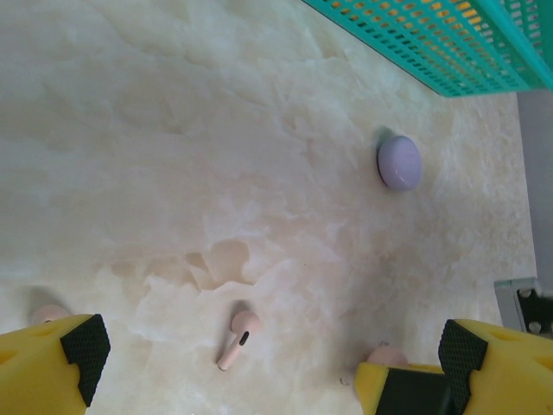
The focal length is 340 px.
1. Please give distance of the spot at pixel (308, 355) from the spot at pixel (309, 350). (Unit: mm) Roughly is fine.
3 millimeters.
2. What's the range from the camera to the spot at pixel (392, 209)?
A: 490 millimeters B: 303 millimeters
B
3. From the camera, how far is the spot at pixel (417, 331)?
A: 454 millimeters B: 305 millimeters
B
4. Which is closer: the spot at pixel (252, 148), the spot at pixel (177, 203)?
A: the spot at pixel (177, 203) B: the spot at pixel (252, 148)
A
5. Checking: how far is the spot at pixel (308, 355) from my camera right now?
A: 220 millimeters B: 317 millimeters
A
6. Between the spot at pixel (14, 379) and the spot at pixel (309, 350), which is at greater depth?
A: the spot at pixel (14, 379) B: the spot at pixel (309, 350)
B
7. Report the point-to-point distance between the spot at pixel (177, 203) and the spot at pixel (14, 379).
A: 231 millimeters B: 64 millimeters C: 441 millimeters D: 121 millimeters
D
